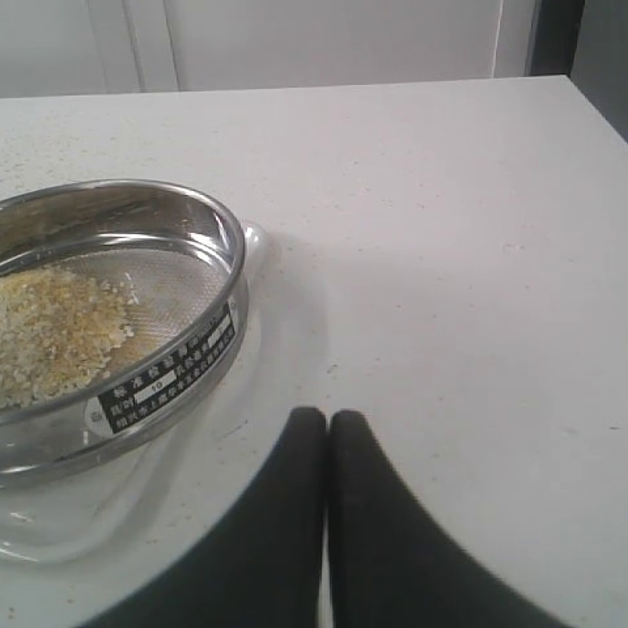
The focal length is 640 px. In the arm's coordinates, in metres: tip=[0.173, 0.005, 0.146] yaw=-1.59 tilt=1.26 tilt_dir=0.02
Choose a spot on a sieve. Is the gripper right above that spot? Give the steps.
Sieve: at (165, 241)
Where the gripper would land: below the picture
Offset right in the picture ≈ -0.118 m
Offset up in the picture ≈ 0.282 m
Picture right, in the arm's axes = (cos(yaw), sin(yaw)) = (cos(-1.59), sin(-1.59)) = (-0.019, -1.000)
Picture up, in the arm's axes = (-sin(yaw), cos(yaw)) = (1.000, -0.019)
Move = offset right × picture right + offset up × picture up = -0.118 × (-0.019, -1.000) + 0.282 × (1.000, -0.019) = (0.284, 0.113) m
New position = tip + move = (0.173, 0.005) + (0.284, 0.113) = (0.457, 0.118) m
Distance to move = √(0.284² + 0.113²) = 0.306 m
Lined up (within 0.02 m)? 0.306 ≥ 0.02, so no
